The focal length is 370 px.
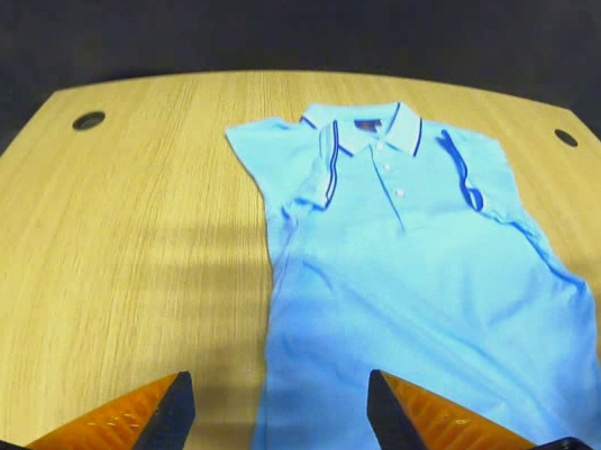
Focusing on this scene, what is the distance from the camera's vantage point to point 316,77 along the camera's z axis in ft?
1.96

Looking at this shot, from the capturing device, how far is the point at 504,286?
12.40 inches

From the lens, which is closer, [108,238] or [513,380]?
[513,380]

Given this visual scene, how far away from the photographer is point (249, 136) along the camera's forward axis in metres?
0.45

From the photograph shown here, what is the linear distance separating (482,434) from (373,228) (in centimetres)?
27.9

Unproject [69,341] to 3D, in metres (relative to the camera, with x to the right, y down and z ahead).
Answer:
(-0.200, 0.113, 0.250)

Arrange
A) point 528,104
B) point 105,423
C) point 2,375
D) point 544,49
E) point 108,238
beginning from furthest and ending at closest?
point 528,104 > point 544,49 > point 108,238 > point 2,375 > point 105,423

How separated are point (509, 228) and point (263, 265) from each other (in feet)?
0.94

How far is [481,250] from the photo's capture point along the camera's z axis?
346mm

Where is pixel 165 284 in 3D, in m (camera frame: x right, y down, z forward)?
(-0.120, 0.060, 0.301)

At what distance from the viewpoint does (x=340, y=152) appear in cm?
44.2

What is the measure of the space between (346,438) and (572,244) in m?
0.38

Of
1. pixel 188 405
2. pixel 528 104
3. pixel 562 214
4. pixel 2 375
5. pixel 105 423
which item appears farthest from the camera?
pixel 528 104

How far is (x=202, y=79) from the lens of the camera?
1.906 ft

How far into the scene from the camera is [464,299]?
30.3 centimetres

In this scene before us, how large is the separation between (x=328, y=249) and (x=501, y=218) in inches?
8.56

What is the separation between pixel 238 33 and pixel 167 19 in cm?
12.4

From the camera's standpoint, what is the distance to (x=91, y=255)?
1.027ft

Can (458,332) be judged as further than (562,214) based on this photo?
No

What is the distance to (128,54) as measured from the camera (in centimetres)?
52.4

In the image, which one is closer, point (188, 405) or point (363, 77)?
point (188, 405)

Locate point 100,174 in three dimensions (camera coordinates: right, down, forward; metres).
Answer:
(-0.248, -0.075, 0.395)

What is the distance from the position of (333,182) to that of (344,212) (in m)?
0.05
